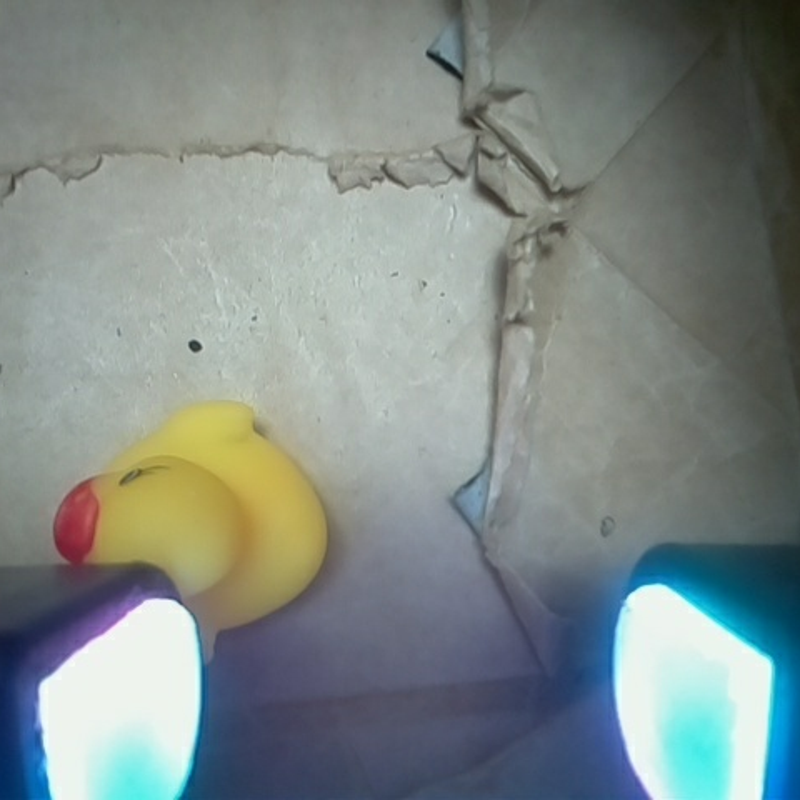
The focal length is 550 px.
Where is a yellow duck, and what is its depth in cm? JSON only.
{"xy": [202, 500], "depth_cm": 7.4}
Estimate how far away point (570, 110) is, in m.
0.094
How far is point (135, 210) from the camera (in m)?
0.087
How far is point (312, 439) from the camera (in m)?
0.087
